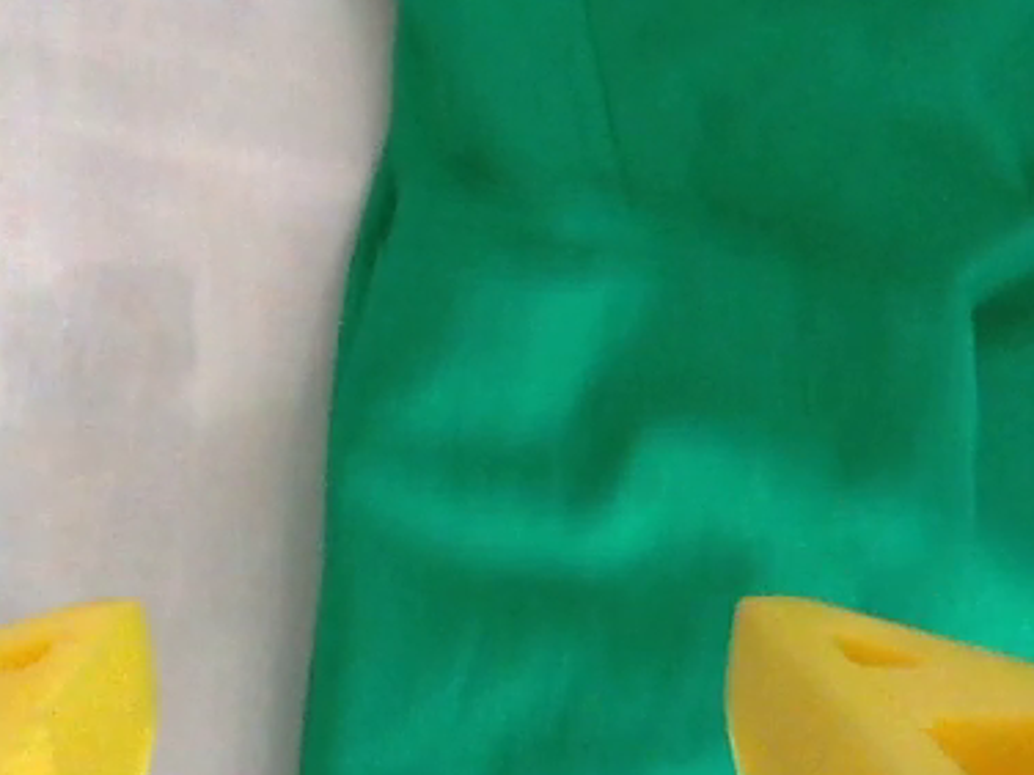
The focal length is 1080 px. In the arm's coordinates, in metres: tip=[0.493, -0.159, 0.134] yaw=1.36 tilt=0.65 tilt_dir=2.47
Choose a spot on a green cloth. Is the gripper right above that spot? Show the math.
Green cloth: at (848, 223)
Going straight down, the gripper lands at: (246, 511)
Error right in the image ≈ 0.115 m
Error up in the image ≈ 0.053 m
Image right, in the arm's axes = (cos(yaw), sin(yaw)) = (cos(1.36), sin(1.36)) = (0.209, 0.978)
Image up, in the arm's axes = (-sin(yaw), cos(yaw)) = (-0.978, 0.209)
Move = error right × image right + error up × image up = 0.115 × (0.209, 0.978) + 0.053 × (-0.978, 0.209) = (-0.028, 0.124) m
Target = tip + move = (0.493, -0.159) + (-0.028, 0.124) = (0.465, -0.035) m
Length of the move = √((-0.028)² + 0.124²) = 0.127 m
Lined up (within 0.02 m)? 0.127 ≥ 0.02, so no
